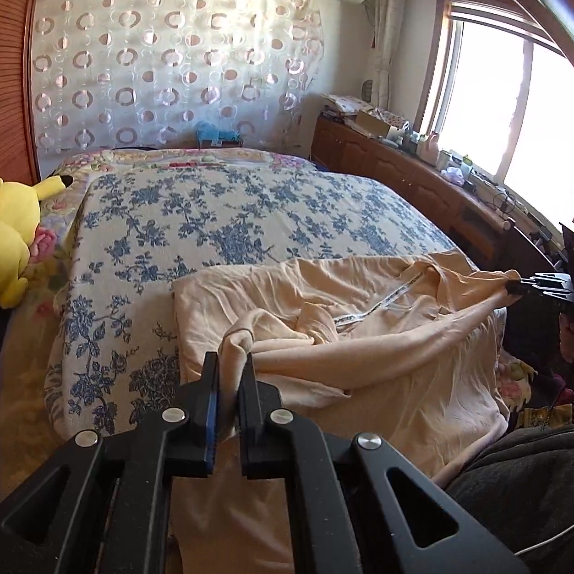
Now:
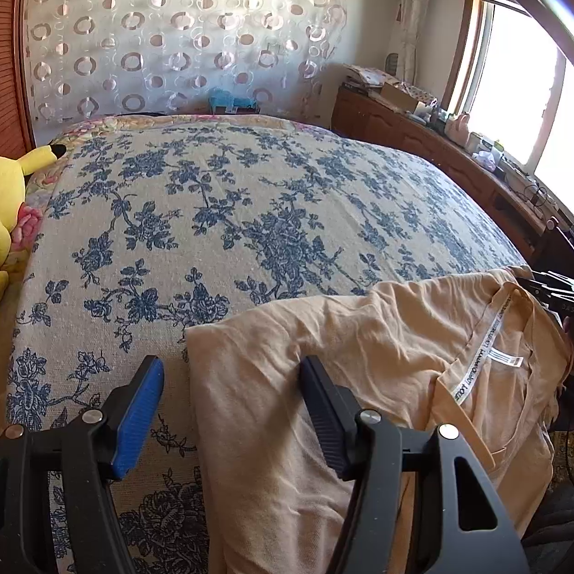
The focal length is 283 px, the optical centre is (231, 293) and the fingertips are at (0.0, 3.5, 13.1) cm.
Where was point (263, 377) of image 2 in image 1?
[211, 296]
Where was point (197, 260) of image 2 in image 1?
[180, 252]
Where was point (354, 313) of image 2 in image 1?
[268, 270]
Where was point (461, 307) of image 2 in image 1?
[363, 276]
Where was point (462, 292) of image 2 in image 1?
[365, 266]
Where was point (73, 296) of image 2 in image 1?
[107, 270]
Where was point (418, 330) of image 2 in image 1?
[317, 286]
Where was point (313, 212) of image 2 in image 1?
[258, 224]
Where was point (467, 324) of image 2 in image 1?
[370, 288]
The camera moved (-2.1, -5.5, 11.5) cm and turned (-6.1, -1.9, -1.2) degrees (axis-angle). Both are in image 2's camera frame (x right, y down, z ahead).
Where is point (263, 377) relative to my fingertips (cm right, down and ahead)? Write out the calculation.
Same point in image 1: (211, 296)
Lens distortion: small
Without the rotation = (211, 296) rotated by (6.1, 1.9, 1.2) degrees = (221, 265)
Shift in y = 265 - 377 = -112 px
Pixels from centre = 265 - 293 = -28 px
Depth = (focal length * move down - pixels from centre * move ahead) / shift = (283 * (-5.5) - (-28) * 11.5) / (-112) = (-1556.5 - (-322)) / (-112) = -1234.5 / (-112) = 11.0 cm
Right of the camera = (x - centre x) * depth / focal length = (263 - 231) * 11.0 / 283 = 1.2 cm
Down from the camera = (y - centre y) * depth / focal length = (377 - 293) * 11.0 / 283 = 3.3 cm
From the fingertips = (right, down, depth) - fingertips = (1.2, 3.3, 11.0) - (0.0, 3.5, 13.1) = (1.2, -0.2, -2.1) cm
Between the fingers? yes
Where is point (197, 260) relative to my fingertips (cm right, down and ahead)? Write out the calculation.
Same point in image 1: (180, 252)
Lens distortion: small
Without the rotation = (180, 252) rotated by (6.1, 1.9, 1.2) degrees = (190, 220)
Shift in y = 220 - 260 = -40 px
Pixels from centre = 220 - 293 = -73 px
Depth = (focal length * move down - pixels from centre * move ahead) / shift = (283 * (-5.5) - (-73) * 11.5) / (-40) = (-1556.5 - (-839.5)) / (-40) = -717 / (-40) = 17.9 cm
Right of the camera = (x - centre x) * depth / focal length = (197 - 231) * 17.9 / 283 = -2.2 cm
Down from the camera = (y - centre y) * depth / focal length = (260 - 293) * 17.9 / 283 = -2.1 cm
From the fingertips = (right, down, depth) - fingertips = (-2.2, -2.1, 17.9) - (0.0, 3.5, 13.1) = (-2.2, -5.6, 4.8) cm
Between the fingers? no
